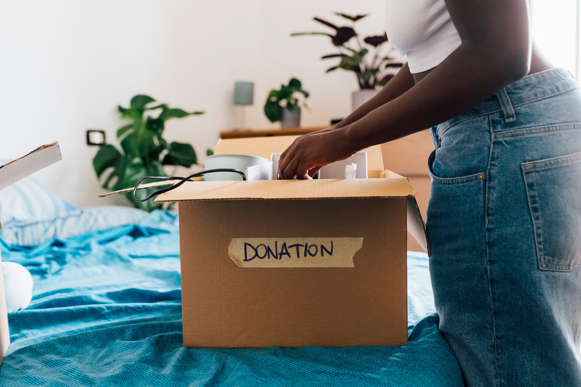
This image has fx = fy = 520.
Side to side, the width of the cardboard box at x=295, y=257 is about 41.7 cm.
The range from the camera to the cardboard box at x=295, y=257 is 87.2 cm.
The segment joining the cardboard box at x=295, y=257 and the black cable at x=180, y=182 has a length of 23.2 cm.
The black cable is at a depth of 87.3 cm.
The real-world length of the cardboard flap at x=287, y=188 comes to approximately 39.3 cm.
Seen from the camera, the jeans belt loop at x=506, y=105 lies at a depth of 84.9 cm.
